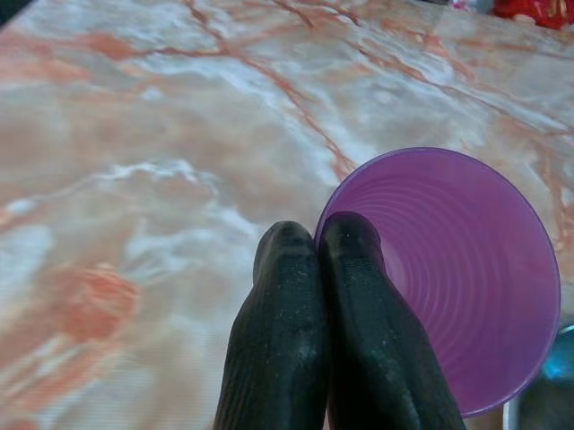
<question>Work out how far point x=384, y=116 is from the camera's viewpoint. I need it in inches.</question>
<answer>Roughly 14.2 in from the viewpoint.</answer>
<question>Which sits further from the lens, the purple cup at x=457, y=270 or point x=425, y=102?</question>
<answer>Point x=425, y=102 is the farther one.</answer>
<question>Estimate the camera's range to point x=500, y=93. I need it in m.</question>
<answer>Roughly 0.453 m.</answer>
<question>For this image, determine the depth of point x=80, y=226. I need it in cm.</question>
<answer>Its depth is about 21.1 cm.</answer>
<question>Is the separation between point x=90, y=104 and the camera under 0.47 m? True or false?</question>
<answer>true</answer>
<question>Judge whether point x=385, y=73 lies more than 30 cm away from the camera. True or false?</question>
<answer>true</answer>
